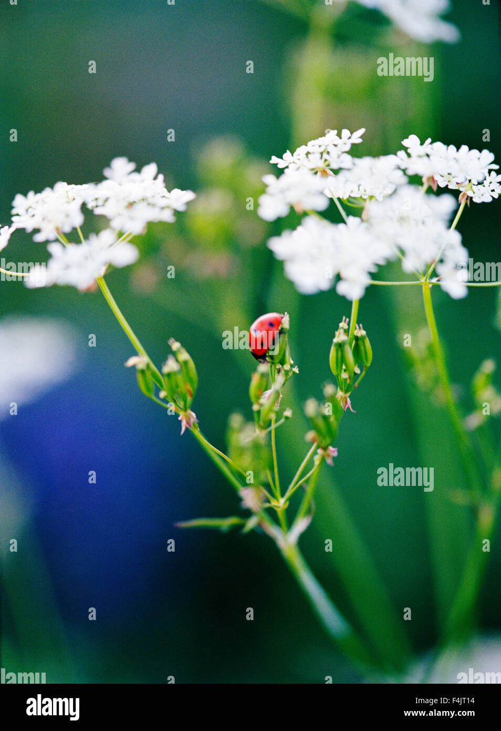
<question>What depth would a depth sensor at the camera report for the green stem at x=450, y=400? Roughly is fine. Spell it out.</question>
<answer>thirteen centimetres</answer>
<question>Could you estimate how far the spot at x=238, y=186 is from the camera? Roughly is fine. Spell it out.</question>
<answer>eighteen centimetres</answer>
<question>In three-dimensional space, how far apart are the ladybug at x=264, y=334 and the white flower cluster at x=104, y=201? Roughly is fine. Spell it out.</question>
<answer>three centimetres</answer>
